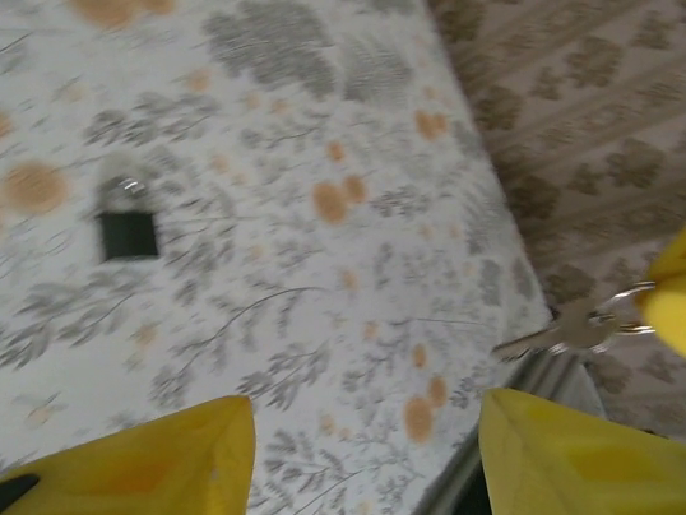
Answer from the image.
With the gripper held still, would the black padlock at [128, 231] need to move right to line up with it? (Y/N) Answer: Y
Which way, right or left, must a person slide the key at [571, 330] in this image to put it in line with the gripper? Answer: left
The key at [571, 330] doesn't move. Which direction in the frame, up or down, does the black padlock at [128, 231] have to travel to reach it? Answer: down
